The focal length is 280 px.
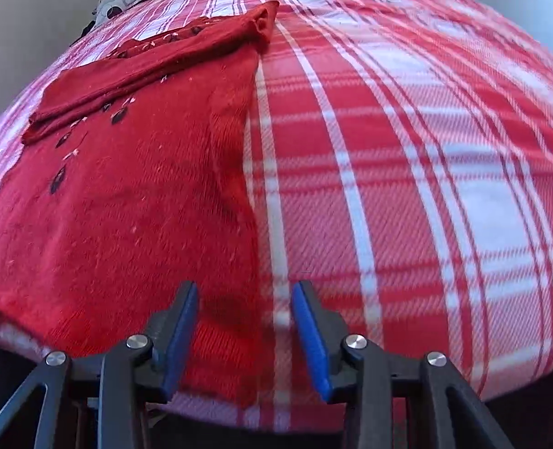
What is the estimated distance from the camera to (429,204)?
0.130 metres

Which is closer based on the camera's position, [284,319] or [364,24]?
[284,319]

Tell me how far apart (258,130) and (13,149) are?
1.508ft

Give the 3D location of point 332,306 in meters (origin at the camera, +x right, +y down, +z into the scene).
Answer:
(0.026, 0.036, 0.120)

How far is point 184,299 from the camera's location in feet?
0.319

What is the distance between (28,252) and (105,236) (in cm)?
9.9

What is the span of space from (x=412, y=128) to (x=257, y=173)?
0.330 ft

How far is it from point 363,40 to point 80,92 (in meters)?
0.371

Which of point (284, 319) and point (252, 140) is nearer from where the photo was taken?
point (284, 319)

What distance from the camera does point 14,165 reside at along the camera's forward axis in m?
0.255

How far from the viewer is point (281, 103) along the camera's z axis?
0.599ft

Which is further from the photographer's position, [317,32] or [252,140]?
[317,32]

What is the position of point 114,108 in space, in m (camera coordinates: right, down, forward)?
(-0.175, -0.127, 0.250)

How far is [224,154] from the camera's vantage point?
0.144 meters

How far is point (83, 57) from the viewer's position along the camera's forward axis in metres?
0.505

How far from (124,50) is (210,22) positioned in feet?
0.558

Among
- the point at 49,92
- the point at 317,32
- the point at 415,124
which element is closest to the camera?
the point at 415,124

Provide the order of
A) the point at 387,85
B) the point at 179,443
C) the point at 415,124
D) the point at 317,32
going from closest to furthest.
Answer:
the point at 179,443 → the point at 415,124 → the point at 387,85 → the point at 317,32

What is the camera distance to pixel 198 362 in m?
0.107

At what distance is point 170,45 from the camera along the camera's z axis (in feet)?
1.003

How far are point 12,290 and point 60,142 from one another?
0.187m

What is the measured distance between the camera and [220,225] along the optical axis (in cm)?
13.7

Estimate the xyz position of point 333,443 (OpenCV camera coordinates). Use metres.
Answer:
(0.031, 0.103, 0.101)
